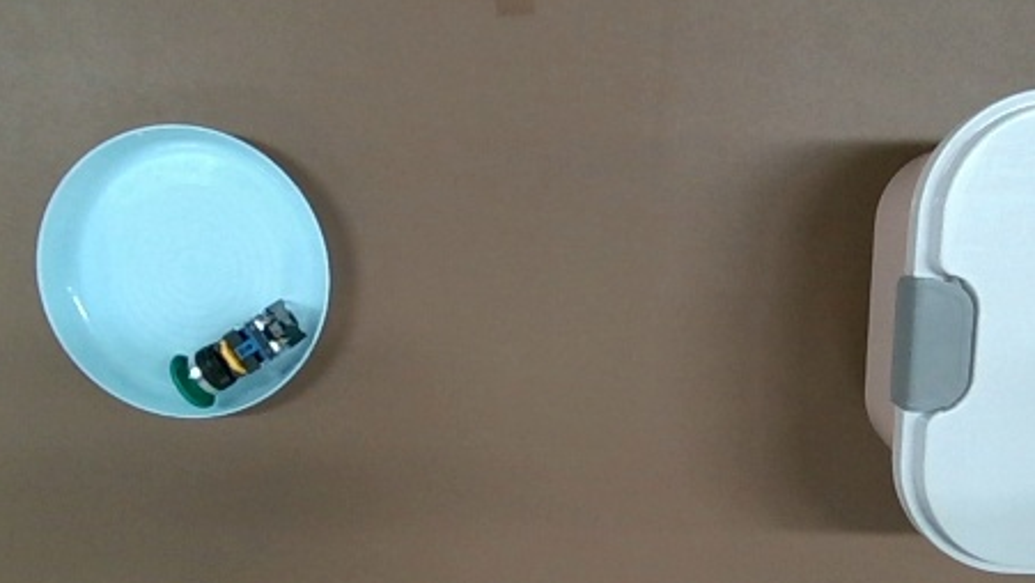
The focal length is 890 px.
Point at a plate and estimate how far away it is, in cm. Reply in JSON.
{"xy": [173, 232], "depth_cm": 57.0}
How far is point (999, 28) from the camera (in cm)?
54.5
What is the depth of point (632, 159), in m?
0.561
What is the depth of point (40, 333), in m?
0.585
